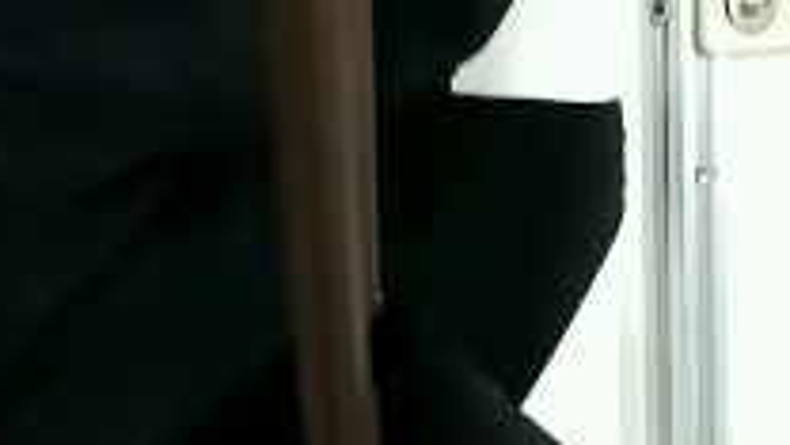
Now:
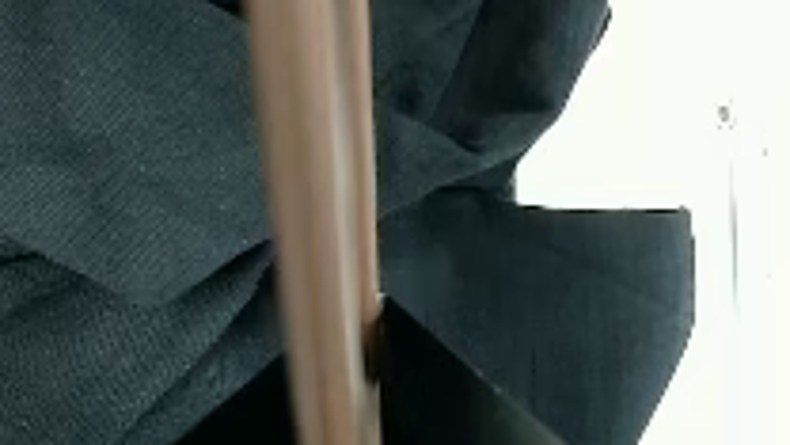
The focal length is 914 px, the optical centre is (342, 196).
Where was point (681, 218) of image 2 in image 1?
[613, 110]
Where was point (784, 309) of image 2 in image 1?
[714, 207]
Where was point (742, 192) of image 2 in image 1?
[676, 90]
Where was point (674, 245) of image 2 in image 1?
[603, 132]
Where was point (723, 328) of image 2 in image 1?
[654, 224]
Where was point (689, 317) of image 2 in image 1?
[616, 204]
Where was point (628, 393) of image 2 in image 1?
[556, 279]
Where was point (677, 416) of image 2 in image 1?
[608, 309]
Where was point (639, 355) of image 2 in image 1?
[568, 242]
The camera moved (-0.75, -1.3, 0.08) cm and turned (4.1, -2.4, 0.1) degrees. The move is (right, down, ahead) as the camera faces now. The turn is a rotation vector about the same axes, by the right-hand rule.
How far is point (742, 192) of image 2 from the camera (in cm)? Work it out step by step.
Match in image 1: (676, 90)
Lens distortion: small
Without the rotation = (676, 90) rotated by (-4.1, 2.4, -0.1) degrees = (718, 154)
Shift in y = 154 - 192 = -38 px
Pixels from centre = 154 - 196 = -42 px
Depth = (focal length × move down - pixels from centre × move ahead) / shift = (914 × (-1.3) - (-42) × 0.08) / (-38) = (-1188.2 - (-3.36)) / (-38) = -1184.84 / (-38) = 31.2 cm
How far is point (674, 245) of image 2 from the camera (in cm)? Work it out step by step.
Match in image 1: (603, 132)
Lens distortion: small
Without the rotation = (603, 132) rotated by (-4.1, 2.4, -0.1) degrees = (644, 197)
Shift in y = 197 - 245 = -48 px
Pixels from centre = 197 - 196 = 1 px
Depth = (focal length × move down - pixels from centre × move ahead) / shift = (914 × (-1.3) - 1 × 0.08) / (-48) = (-1188.2 - 0.08) / (-48) = -1188.28 / (-48) = 24.8 cm
